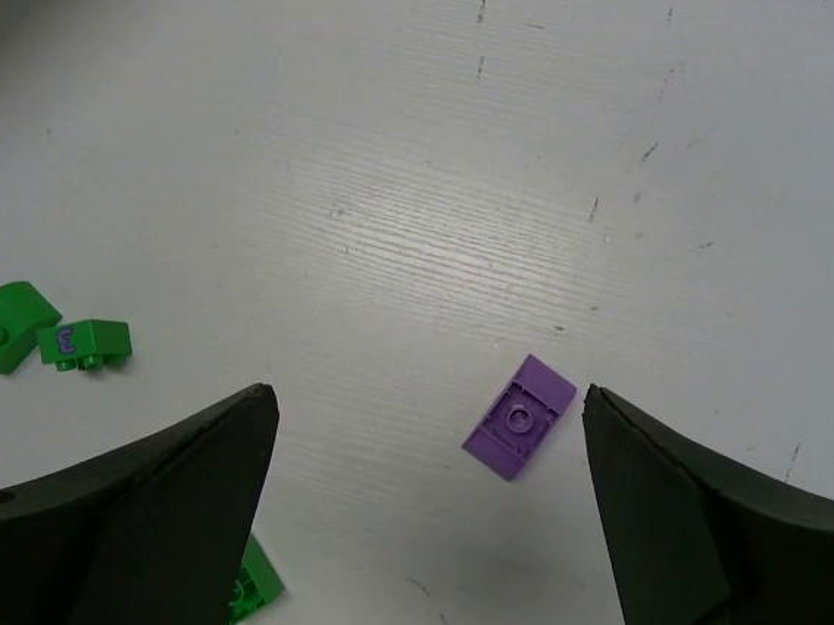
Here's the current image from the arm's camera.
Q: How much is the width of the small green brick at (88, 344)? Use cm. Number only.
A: 2.5
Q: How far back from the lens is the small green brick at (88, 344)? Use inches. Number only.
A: 12.0
